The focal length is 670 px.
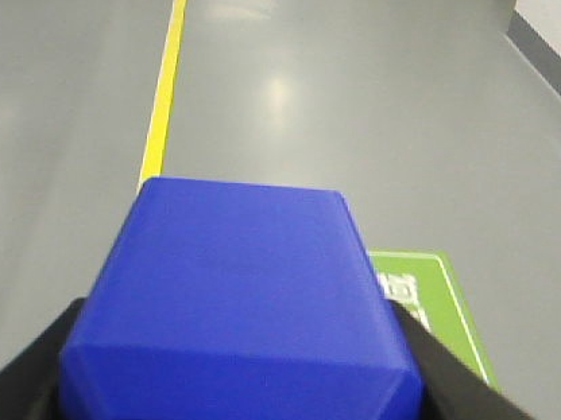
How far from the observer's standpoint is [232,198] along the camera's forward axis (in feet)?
0.451

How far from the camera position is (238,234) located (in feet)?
0.388

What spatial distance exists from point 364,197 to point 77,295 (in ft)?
2.743

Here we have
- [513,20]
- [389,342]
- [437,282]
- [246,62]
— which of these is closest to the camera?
[389,342]

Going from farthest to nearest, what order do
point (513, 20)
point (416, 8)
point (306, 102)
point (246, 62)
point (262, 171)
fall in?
point (416, 8) > point (513, 20) > point (246, 62) > point (306, 102) > point (262, 171)

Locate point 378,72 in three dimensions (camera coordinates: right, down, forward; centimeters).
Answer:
(37.3, -53.2, 257.1)

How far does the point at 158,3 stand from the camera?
2928 millimetres

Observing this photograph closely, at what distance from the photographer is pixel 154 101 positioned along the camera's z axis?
2.207m

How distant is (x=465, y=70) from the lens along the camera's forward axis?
2.663m

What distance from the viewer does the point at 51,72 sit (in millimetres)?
2297

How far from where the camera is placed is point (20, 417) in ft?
0.259

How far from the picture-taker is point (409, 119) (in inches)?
90.43

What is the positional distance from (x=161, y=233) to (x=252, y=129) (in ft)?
6.669

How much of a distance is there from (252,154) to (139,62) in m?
0.720

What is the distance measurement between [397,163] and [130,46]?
116.0cm

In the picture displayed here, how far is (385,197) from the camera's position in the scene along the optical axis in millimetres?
1901

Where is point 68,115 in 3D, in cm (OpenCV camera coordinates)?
(-67.4, -30.2, 207.7)

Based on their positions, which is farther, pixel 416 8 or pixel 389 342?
pixel 416 8

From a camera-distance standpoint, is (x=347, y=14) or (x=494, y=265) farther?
(x=347, y=14)

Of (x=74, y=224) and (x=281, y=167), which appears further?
(x=281, y=167)

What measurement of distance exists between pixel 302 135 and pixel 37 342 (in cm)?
205.0

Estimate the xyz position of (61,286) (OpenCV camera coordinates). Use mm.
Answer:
(-491, 171, 1482)

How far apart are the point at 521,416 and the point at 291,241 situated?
4.6 cm
